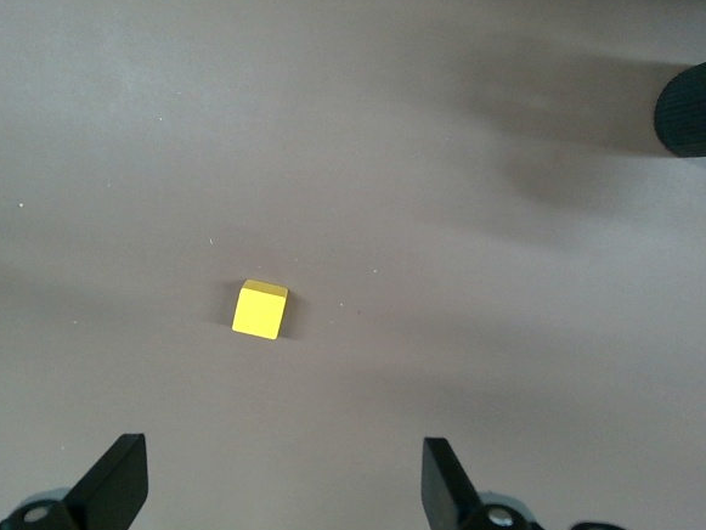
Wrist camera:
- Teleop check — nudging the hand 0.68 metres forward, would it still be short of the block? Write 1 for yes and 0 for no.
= 0
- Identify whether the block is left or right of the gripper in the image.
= left
